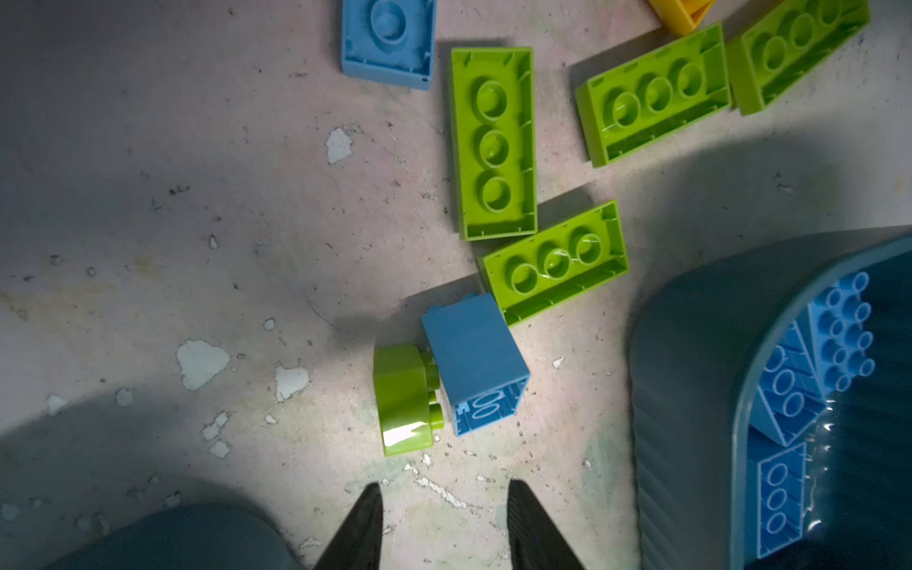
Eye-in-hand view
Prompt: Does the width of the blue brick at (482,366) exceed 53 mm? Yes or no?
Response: no

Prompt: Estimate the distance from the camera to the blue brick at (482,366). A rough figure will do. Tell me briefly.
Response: The blue brick at (482,366) sits about 122 mm away.

